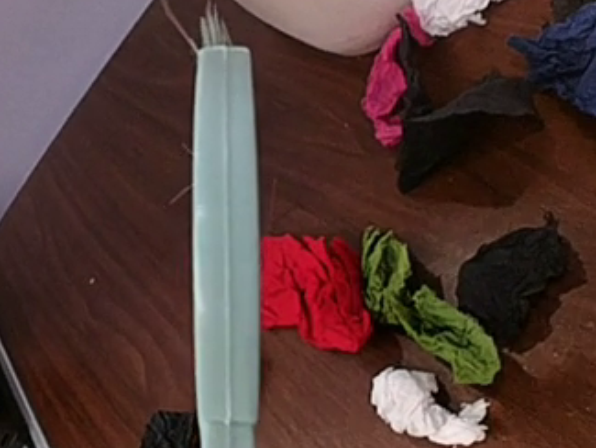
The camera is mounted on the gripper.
Between pixel column 518, row 401 and pixel column 402, row 259, the more distant from the lens is pixel column 402, row 259.
From where the picture was taken, pixel column 386, row 335 is about 29 cm away.
From the lens, pixel column 406, row 90 is about 31 cm away.
The straight-line distance between pixel column 386, row 335 and pixel column 32, row 268 is 34 cm.
